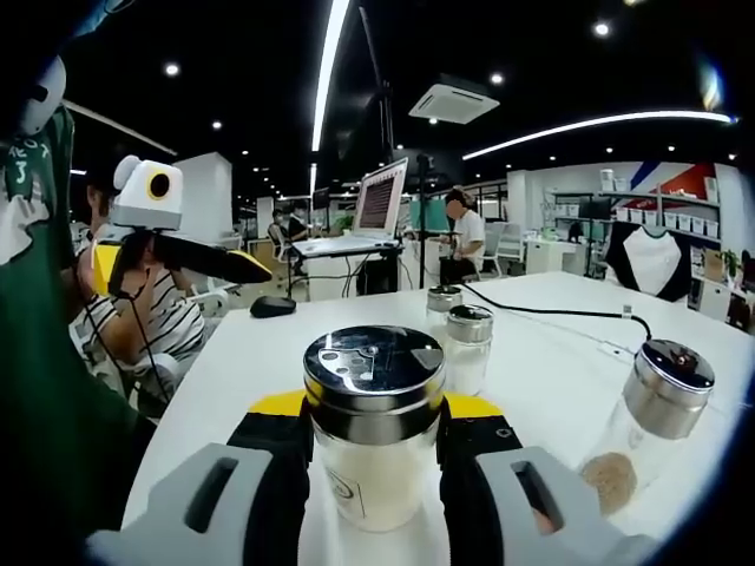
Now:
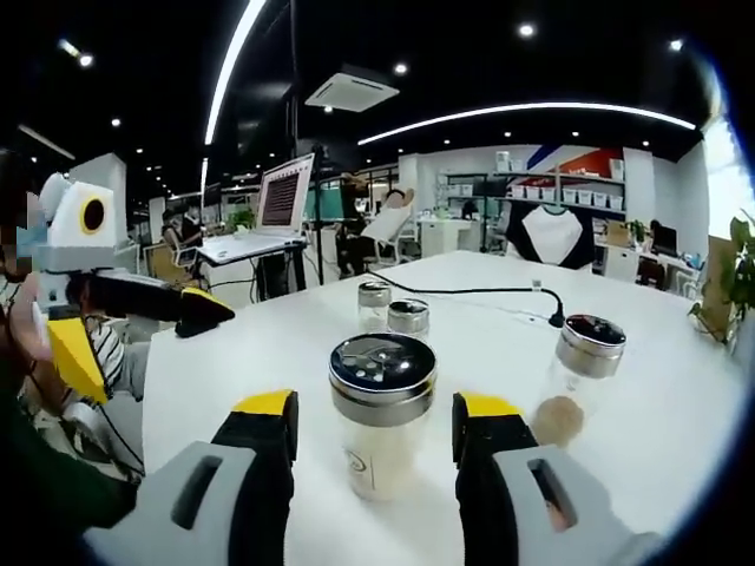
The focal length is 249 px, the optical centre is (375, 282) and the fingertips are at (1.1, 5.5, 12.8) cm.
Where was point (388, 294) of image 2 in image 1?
[459, 299]
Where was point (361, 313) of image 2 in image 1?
[429, 317]
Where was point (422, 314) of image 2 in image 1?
[484, 322]
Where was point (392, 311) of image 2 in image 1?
[451, 315]
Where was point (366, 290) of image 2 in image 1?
[435, 293]
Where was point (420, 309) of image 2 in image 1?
[483, 316]
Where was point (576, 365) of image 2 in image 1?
[644, 412]
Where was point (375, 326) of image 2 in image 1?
[440, 331]
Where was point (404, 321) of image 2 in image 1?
[462, 327]
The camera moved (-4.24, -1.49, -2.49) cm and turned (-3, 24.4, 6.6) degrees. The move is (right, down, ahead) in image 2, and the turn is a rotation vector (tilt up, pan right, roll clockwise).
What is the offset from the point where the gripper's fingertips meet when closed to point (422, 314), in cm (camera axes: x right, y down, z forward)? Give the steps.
In image 1: (484, 322)
Lens distortion: too large to triangulate
Depth: about 25.1 cm
Right of the camera: about 4.9 cm
Down from the camera: about 3.3 cm
From the fingertips = (right, down, depth) - fingertips = (4.9, 3.3, 25.1) - (1.1, 5.5, 12.8) = (3.8, -2.2, 12.3) cm
Would the fingertips close on that exact spot? no
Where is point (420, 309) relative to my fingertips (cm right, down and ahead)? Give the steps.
In image 1: (483, 316)
Lens distortion: too large to triangulate
Depth: about 25.4 cm
Right of the camera = (x - centre x) * depth / focal length = (420 - 375) * 25.4 / 249 = 4.6 cm
Down from the camera = (y - centre y) * depth / focal length = (309 - 282) * 25.4 / 249 = 2.8 cm
From the fingertips = (right, down, depth) - fingertips = (4.6, 2.8, 25.4) - (1.1, 5.5, 12.8) = (3.5, -2.7, 12.6) cm
Would the fingertips close on that exact spot? no
